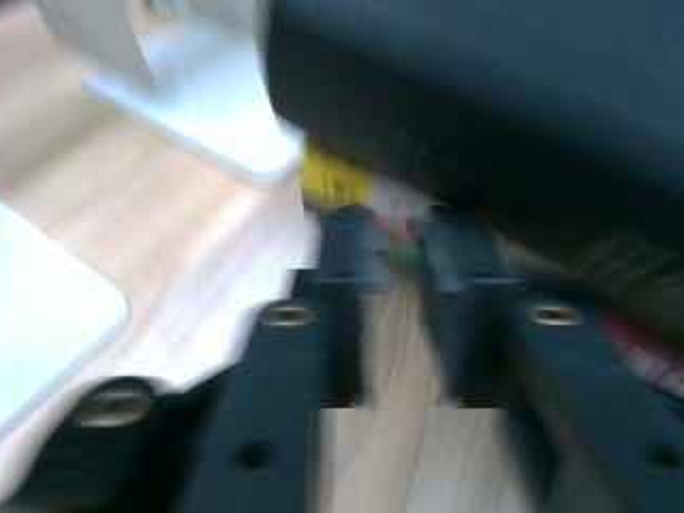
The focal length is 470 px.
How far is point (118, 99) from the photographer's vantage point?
244 mm

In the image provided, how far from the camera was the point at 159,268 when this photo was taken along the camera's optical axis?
0.182m

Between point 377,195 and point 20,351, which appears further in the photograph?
point 20,351

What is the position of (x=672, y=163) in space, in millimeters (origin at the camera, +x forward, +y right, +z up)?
(67, 49, 14)

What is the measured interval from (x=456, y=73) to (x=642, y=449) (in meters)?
0.063

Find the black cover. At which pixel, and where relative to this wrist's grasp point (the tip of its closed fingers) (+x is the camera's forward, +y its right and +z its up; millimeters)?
[571,105], offset (-39, 22, 26)

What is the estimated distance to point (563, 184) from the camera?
0.257 feet

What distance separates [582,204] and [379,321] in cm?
9.7

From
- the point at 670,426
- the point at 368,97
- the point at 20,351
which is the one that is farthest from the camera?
the point at 20,351

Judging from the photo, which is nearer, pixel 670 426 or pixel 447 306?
pixel 670 426

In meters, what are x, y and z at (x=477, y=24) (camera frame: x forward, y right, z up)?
(0.081, 0.024, 0.041)

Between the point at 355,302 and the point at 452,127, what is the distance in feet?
0.124

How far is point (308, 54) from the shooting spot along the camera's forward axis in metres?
0.109

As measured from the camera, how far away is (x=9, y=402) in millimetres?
150

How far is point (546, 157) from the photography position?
0.078 m

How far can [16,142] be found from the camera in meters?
0.228

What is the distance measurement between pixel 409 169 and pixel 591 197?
0.038m

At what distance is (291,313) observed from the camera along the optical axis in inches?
2.98
